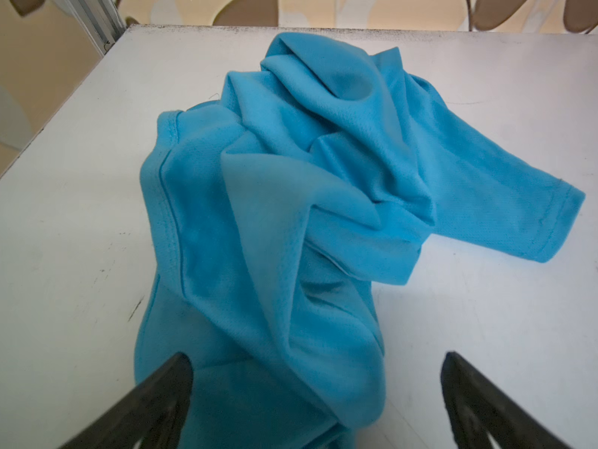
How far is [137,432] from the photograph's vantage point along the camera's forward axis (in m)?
0.07

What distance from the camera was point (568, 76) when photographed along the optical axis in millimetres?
250

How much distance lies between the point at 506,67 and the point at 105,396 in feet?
1.41

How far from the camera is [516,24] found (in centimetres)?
31.7

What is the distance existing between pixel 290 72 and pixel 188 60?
0.702 ft

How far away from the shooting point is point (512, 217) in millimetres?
149

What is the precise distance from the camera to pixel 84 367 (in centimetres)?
14.0

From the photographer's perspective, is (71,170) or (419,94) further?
(71,170)

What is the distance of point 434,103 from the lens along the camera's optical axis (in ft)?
0.57

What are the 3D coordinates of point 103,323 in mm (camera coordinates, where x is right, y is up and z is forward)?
(-109, -52, 151)

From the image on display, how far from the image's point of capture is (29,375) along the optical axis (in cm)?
14.0

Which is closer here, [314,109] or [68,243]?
[314,109]

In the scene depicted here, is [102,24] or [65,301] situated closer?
[65,301]

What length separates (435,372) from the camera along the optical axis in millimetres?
126

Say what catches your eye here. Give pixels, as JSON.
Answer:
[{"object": "cloth", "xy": [262, 217]}]

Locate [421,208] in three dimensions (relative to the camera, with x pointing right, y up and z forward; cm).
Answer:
(6.5, 0.8, 12.7)

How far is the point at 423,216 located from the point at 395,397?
0.09m
